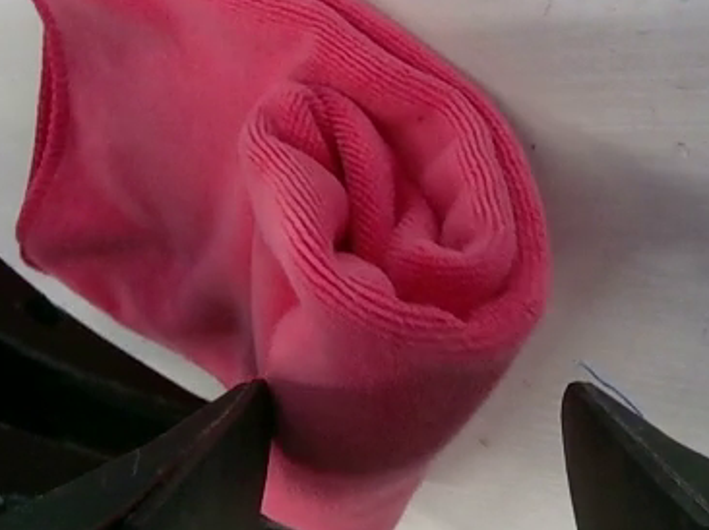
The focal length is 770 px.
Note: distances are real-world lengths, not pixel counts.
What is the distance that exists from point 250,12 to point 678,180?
111mm

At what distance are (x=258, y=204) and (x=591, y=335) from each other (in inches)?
3.58

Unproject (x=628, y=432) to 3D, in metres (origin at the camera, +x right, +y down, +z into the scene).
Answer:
(0.041, 0.025, 0.109)

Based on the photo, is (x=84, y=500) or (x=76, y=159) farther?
(x=76, y=159)

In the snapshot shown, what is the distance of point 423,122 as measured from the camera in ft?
0.575

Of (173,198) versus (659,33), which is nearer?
(659,33)

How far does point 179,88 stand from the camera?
222 mm

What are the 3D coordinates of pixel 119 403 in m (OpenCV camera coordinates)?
(-0.053, 0.031, 0.176)

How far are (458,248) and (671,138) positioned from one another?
52 millimetres

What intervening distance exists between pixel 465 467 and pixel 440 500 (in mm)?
20

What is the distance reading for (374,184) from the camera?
0.165 m

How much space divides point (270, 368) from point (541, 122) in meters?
0.083

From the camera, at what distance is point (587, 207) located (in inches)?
6.92

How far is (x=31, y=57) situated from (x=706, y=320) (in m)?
0.235

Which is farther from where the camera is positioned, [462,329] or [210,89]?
[210,89]

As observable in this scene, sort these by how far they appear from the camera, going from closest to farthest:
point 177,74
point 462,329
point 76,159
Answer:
1. point 462,329
2. point 177,74
3. point 76,159

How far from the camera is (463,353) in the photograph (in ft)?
0.447

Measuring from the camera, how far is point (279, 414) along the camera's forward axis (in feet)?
0.507

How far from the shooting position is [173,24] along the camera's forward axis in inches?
8.37

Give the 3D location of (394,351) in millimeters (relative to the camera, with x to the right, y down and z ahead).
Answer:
(7, 15, 135)

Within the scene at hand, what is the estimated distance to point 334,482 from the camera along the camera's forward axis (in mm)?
159

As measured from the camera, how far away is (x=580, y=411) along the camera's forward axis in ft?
0.431

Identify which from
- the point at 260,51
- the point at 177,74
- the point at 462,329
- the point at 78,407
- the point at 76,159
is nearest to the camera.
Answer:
the point at 462,329
